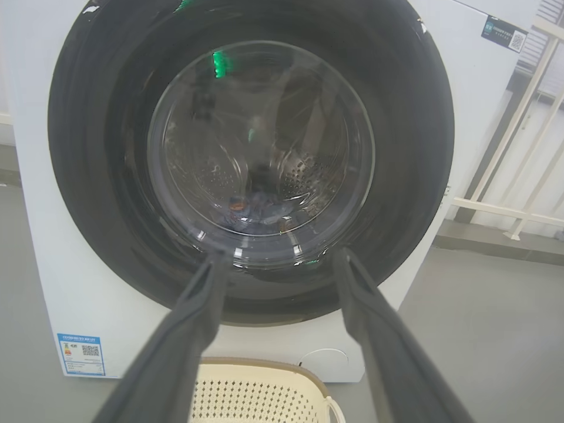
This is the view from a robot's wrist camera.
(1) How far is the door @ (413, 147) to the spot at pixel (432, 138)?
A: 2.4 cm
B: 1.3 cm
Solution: A
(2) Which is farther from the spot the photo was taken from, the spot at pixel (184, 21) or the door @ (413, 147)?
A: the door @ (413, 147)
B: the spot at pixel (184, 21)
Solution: A
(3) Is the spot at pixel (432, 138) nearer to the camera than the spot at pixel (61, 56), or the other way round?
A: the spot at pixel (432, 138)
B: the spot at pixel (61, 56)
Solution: B
